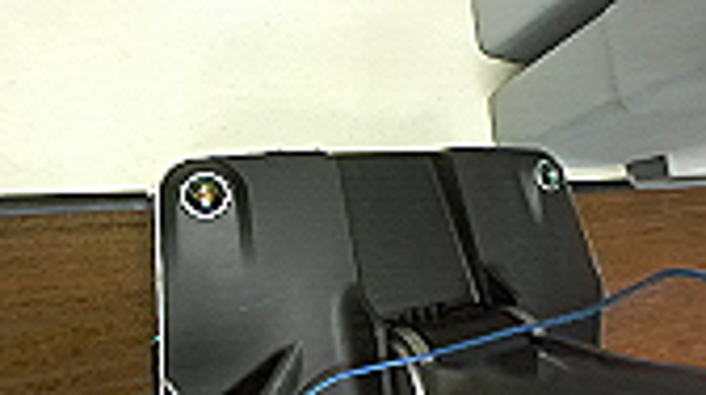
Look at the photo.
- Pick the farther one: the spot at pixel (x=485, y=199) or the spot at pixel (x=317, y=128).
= spot at pixel (x=317, y=128)
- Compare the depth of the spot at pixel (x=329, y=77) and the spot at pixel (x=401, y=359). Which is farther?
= spot at pixel (x=329, y=77)
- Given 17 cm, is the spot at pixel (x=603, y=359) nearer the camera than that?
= No.
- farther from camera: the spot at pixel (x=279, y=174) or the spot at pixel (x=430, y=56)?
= spot at pixel (x=430, y=56)
